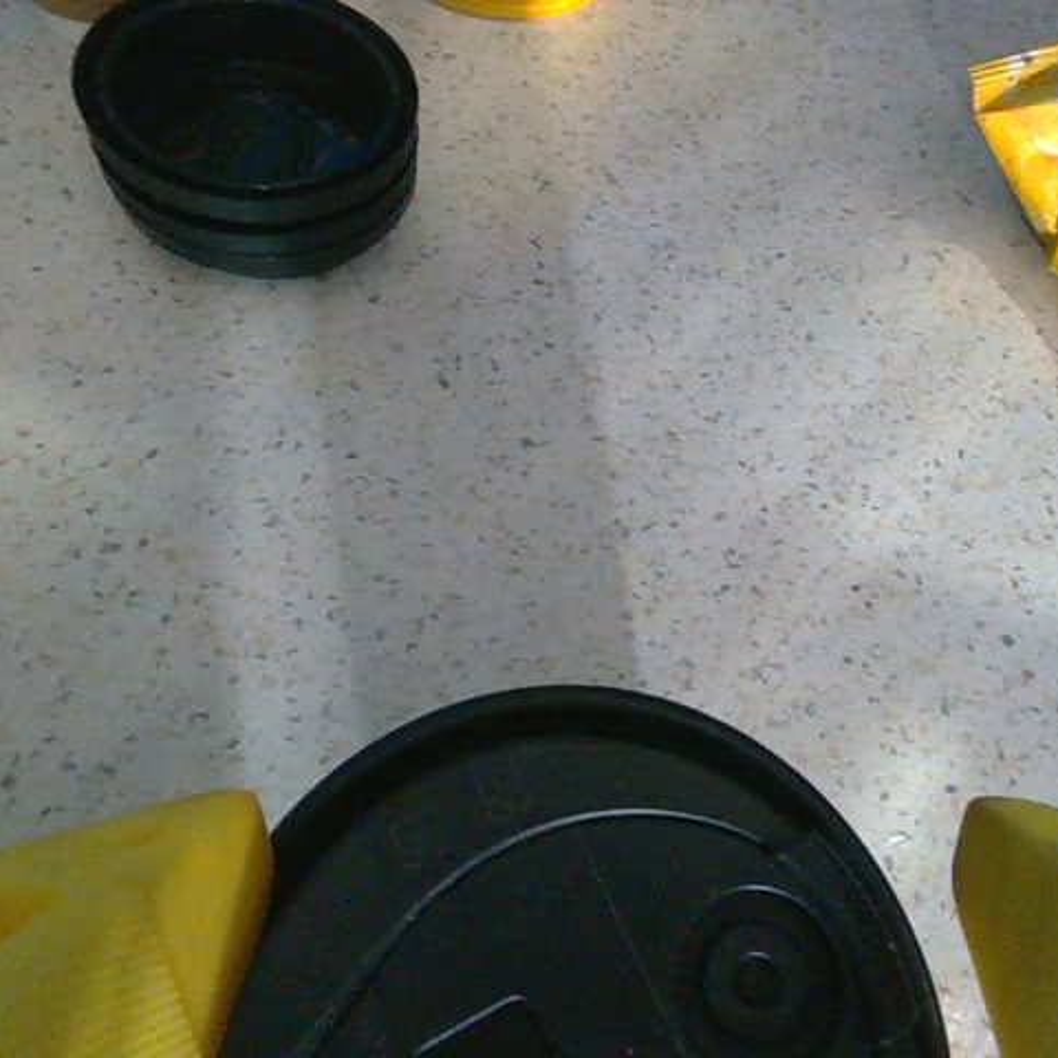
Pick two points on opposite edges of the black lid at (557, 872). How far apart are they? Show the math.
True size ≈ 6.4 cm
Opposite edges: (278, 872), (880, 872)
Size in pixels = 880 - 278 = 602 px
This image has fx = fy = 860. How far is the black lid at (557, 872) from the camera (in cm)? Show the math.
Distance = focal length · true size / size in pixels = 860 · 6.4 / 602 = 9.1 cm
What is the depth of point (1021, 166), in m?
0.272
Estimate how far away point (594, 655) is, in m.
0.220
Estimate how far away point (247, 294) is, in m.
0.255
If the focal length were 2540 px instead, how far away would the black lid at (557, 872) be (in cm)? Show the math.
Distance = focal length · true size / size in pixels = 2540 · 6.4 / 602 = 27.0 cm
